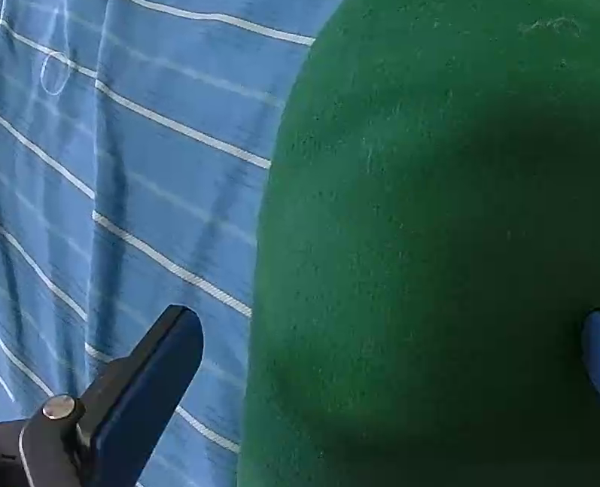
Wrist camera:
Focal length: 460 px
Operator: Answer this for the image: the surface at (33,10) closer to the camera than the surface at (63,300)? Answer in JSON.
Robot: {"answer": false}
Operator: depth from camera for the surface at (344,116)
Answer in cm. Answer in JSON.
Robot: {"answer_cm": 12.4}
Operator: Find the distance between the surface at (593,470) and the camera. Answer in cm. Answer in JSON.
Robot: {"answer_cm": 9.8}
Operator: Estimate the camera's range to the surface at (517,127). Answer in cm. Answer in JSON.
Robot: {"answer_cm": 10.6}
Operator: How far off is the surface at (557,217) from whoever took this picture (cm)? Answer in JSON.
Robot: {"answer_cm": 10.4}
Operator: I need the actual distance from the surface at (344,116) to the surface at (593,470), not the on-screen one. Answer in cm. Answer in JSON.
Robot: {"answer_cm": 12.4}
